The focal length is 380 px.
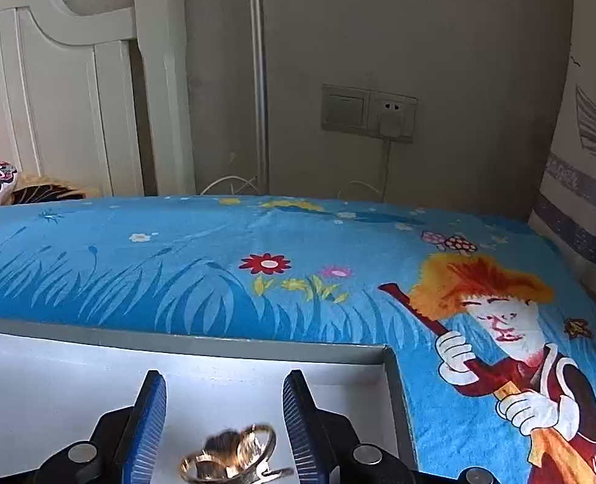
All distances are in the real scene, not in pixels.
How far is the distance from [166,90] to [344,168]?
369mm

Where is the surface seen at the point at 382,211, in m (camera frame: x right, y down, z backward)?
(0.096, -0.036, -0.426)

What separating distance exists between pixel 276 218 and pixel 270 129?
392 millimetres

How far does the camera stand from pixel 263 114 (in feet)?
2.06

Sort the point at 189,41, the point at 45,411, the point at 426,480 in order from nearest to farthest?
the point at 426,480, the point at 45,411, the point at 189,41

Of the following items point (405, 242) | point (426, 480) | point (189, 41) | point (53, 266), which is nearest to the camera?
point (426, 480)

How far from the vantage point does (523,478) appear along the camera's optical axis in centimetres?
15.1

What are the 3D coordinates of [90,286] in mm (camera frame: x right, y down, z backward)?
(-166, 33, -272)

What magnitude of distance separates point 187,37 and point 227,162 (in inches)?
10.93

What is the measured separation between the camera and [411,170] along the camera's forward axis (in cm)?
70.4

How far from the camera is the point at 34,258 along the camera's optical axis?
0.30m

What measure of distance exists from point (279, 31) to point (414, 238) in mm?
486

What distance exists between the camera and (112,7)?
63.6 centimetres

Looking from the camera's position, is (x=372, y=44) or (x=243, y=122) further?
(x=243, y=122)

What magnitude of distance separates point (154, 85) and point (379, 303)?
603 millimetres

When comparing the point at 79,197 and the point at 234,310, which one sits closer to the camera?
the point at 234,310

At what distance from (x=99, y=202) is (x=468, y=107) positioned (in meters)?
0.63

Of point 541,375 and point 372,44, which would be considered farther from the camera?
point 372,44

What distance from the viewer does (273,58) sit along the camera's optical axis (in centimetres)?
65.5

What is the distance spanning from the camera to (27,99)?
28.28 inches

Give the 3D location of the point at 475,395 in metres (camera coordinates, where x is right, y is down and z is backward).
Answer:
(0.115, 0.089, -0.205)

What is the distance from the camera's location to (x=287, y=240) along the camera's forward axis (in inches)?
13.85

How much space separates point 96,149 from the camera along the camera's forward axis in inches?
29.76
